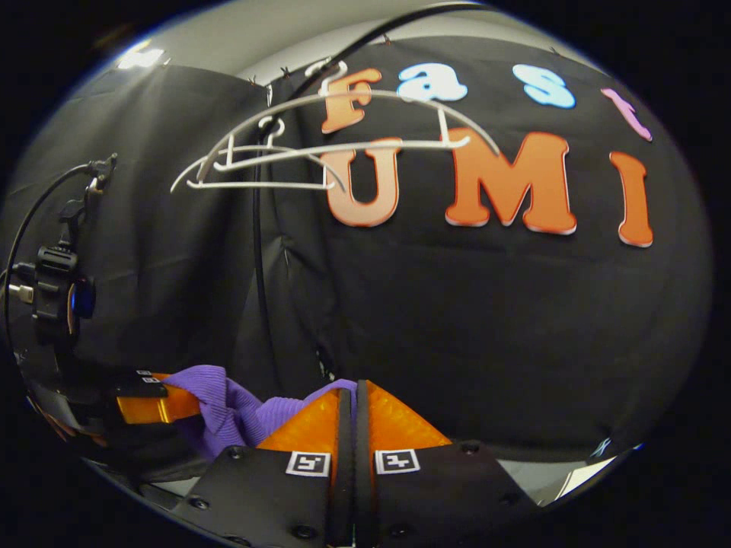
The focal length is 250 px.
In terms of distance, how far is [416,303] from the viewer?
0.789 metres

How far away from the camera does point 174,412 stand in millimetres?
109

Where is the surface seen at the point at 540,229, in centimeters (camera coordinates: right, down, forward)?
(46.4, -13.5, 51.3)

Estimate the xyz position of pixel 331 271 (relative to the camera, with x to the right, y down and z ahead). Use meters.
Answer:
(-0.137, -0.012, 0.978)

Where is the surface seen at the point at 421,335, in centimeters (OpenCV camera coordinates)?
(19.6, 23.9, 80.3)

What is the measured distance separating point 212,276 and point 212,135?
2.173ft

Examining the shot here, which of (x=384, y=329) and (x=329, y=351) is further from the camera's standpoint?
(x=329, y=351)

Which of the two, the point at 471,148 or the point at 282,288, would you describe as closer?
the point at 471,148

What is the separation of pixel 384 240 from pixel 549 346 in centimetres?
66.3

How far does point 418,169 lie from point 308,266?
66.6 cm

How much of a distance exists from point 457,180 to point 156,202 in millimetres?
922

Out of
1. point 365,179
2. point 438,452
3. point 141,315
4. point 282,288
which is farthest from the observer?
point 282,288

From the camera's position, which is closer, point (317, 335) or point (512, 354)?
point (512, 354)

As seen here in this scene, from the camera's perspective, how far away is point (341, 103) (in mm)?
728

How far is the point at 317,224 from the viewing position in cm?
98.5

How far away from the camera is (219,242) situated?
791 millimetres

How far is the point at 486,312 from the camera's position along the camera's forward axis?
25.75 inches

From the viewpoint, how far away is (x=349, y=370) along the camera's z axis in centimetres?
109.1

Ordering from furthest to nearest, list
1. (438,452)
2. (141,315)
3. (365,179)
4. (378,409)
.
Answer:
(365,179) → (141,315) → (378,409) → (438,452)

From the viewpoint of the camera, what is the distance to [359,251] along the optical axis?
86.9cm

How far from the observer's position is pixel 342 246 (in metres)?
0.910

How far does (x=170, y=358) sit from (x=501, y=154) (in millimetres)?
1247

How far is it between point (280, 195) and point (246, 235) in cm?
27.3
